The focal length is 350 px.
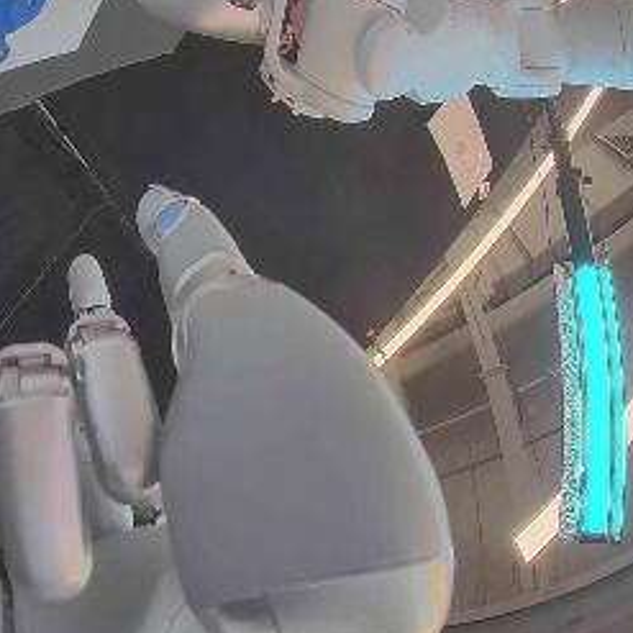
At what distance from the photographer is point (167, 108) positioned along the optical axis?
86.4 centimetres

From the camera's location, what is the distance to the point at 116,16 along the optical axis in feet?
1.095

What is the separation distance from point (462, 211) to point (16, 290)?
4.738 ft

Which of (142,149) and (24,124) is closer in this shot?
(24,124)

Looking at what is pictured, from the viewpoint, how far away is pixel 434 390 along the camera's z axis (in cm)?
328.3

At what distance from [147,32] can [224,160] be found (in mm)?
510

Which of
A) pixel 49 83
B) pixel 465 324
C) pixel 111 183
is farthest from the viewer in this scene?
pixel 465 324

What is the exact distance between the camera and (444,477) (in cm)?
300.6

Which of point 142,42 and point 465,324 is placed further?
point 465,324

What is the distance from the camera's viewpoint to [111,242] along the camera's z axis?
847 millimetres

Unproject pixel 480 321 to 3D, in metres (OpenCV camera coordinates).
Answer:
(1.372, 0.033, 2.833)

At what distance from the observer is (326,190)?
1099 millimetres

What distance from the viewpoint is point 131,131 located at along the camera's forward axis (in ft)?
2.776

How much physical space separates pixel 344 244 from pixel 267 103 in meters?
0.439

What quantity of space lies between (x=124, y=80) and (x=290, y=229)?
2.056 ft

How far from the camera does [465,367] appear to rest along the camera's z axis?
316.8 cm

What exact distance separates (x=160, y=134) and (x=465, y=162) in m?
1.061

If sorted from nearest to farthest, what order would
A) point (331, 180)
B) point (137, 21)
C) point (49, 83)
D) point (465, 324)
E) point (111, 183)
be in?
point (49, 83)
point (137, 21)
point (111, 183)
point (331, 180)
point (465, 324)

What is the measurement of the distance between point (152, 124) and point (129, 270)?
358 mm

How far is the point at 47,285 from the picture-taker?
64.8cm

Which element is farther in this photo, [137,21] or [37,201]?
[37,201]

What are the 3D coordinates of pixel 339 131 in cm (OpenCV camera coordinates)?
(9.3, -45.6, 105.3)

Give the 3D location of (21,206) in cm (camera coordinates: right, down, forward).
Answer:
(-70.1, -23.0, 61.3)
